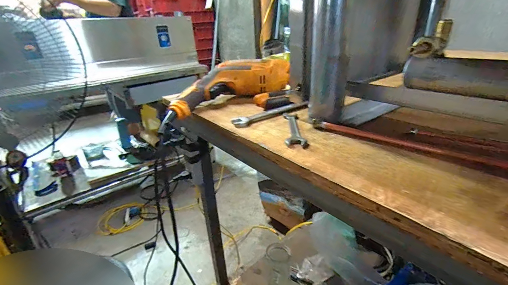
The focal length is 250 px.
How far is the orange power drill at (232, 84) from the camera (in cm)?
47.7
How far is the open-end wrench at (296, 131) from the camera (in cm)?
36.7
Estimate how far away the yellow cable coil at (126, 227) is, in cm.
141.9
